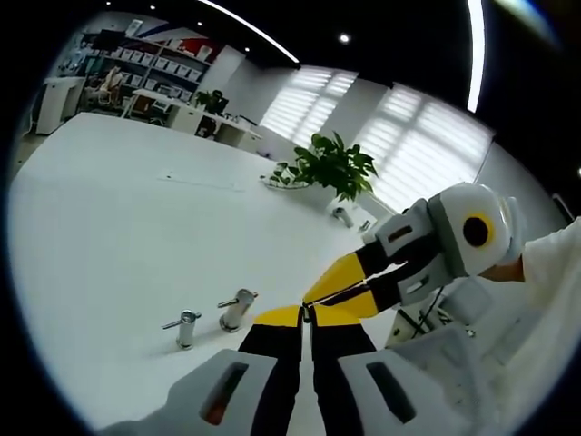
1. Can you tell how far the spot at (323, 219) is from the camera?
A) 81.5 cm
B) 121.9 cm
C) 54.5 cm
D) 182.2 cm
A
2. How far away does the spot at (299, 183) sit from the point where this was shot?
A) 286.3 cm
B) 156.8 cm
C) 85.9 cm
C
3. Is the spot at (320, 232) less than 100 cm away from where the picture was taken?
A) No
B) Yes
B
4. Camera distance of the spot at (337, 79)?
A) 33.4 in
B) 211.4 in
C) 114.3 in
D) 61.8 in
C
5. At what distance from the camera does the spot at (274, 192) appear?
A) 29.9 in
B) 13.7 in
A
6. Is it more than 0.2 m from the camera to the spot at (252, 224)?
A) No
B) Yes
B
